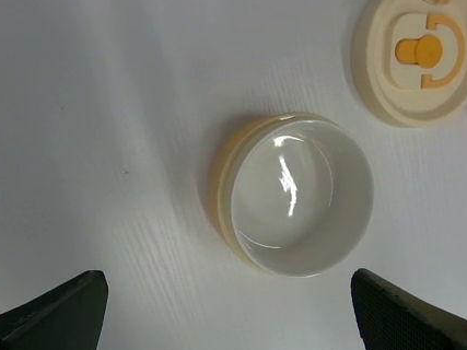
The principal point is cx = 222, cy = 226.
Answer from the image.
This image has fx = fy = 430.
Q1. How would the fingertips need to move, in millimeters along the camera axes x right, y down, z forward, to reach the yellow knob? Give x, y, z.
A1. (157, -155, 180)

